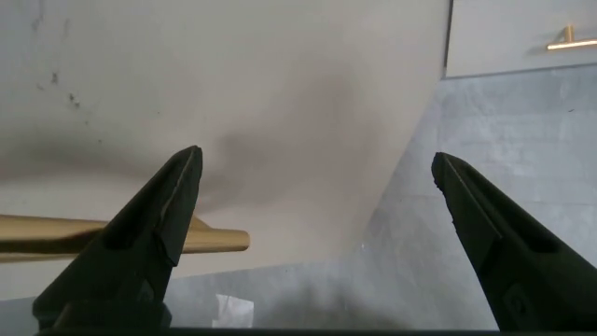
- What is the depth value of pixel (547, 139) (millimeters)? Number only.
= 593
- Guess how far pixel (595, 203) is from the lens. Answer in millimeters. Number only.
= 537
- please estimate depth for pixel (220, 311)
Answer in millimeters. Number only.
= 819
